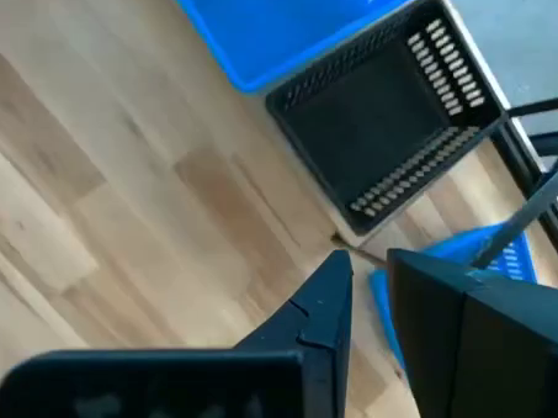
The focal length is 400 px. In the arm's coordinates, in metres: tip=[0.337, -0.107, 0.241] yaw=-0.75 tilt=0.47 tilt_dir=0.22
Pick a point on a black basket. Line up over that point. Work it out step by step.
Black basket: pixel (387, 121)
Going straight down, the gripper lands at: (266, 225)
Error right in the picture ≈ 0.109 m
Error up in the picture ≈ 0.096 m
Picture right, in the arm's axes = (cos(yaw), sin(yaw)) = (cos(-0.75), sin(-0.75)) = (0.732, -0.682)
Picture up, in the arm's axes = (-sin(yaw), cos(yaw)) = (0.682, 0.732)
Move = error right × picture right + error up × picture up = 0.109 × (0.732, -0.682) + 0.096 × (0.682, 0.732) = (0.145, -0.004) m
Goal = tip + move = (0.337, -0.107) + (0.145, -0.004) = (0.482, -0.111) m
Distance to move = √(0.145² + (-0.004)²) = 0.145 m
Lined up before moving (within 0.02 m)? 0.145 ≥ 0.02, so no
